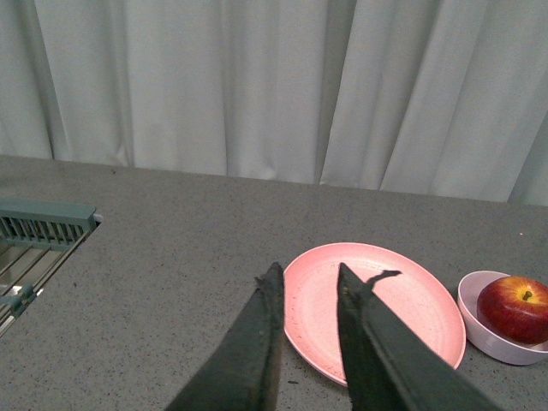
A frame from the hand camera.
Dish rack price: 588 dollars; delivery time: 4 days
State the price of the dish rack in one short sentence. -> The dish rack costs 588 dollars.
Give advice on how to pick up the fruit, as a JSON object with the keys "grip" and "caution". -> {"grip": "close the fingers gently around its sides", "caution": "avoid squeezing hard, as it may bruise or slip"}
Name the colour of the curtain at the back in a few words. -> White or pale grey
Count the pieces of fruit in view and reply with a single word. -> One
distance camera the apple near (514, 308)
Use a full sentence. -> In this image, the depth of the apple near (514, 308) is roughly 38.0 cm.
